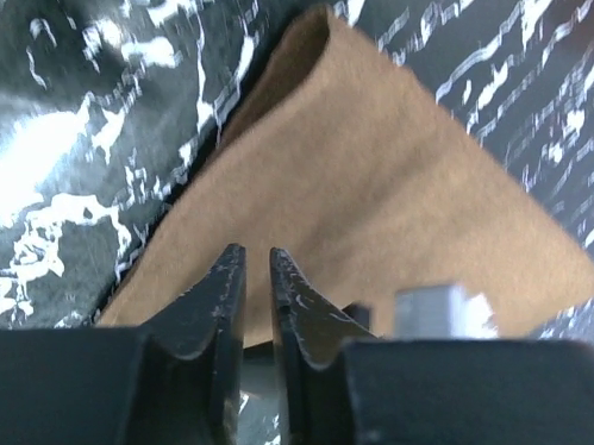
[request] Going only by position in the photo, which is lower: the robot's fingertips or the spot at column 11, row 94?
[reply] the robot's fingertips
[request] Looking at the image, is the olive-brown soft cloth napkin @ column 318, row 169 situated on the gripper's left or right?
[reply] right
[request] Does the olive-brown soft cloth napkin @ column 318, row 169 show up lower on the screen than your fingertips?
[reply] no
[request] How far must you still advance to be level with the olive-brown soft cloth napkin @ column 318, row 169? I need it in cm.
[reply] 9.2 cm
